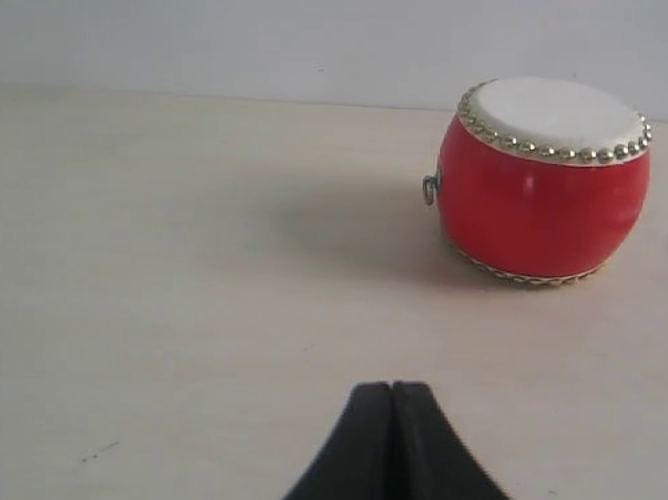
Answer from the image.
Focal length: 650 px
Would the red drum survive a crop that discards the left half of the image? yes
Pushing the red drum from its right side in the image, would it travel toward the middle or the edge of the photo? the middle
